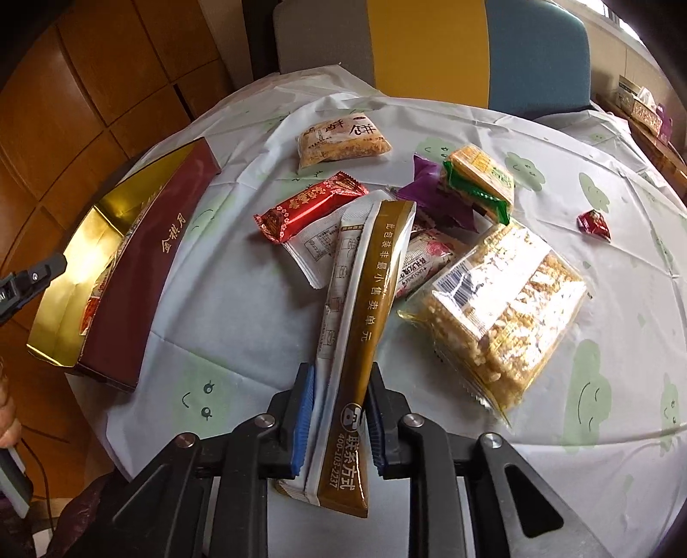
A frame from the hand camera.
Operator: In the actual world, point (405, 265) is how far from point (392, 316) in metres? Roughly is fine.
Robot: 0.03
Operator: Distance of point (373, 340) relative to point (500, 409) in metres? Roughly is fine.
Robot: 0.07
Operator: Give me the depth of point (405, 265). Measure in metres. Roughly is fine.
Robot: 0.14
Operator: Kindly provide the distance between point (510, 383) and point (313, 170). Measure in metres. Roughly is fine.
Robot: 0.22
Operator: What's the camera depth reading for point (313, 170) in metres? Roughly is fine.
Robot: 0.22
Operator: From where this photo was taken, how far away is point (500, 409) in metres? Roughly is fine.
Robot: 0.10
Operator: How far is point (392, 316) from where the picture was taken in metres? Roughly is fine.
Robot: 0.14
